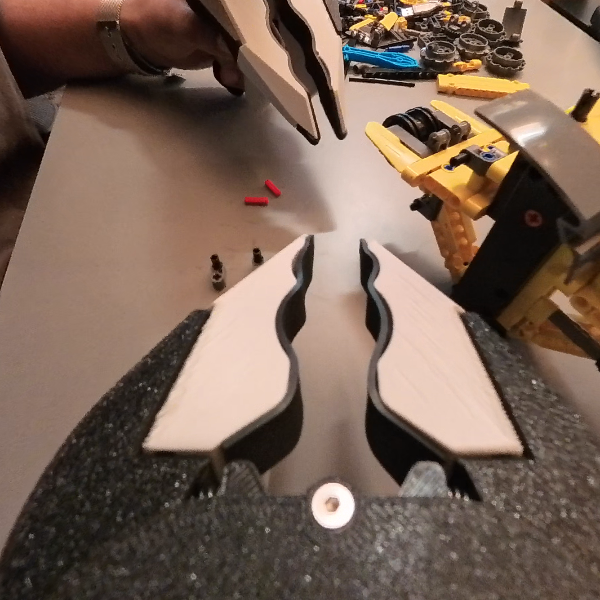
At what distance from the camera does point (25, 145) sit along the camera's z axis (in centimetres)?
29.5

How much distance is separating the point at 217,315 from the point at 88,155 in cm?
26.1

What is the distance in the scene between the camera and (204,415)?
0.073 metres

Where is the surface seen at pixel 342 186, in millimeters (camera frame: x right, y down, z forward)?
(33, -86, 262)

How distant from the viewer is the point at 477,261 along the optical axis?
6.27 inches

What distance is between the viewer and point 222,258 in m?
0.232

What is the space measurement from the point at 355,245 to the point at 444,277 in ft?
0.197

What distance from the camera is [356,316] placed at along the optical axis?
207mm

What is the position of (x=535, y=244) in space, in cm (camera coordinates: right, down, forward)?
(9.2, -2.2, 12.9)

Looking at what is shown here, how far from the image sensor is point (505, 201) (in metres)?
0.141

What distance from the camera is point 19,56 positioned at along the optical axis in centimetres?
32.1

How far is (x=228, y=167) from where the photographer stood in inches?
10.86

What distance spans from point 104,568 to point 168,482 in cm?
1.3

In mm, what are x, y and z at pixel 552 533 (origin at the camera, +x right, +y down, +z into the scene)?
(37, 34, 51)

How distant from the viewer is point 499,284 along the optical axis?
15.5 cm

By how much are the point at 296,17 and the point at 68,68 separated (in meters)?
0.226
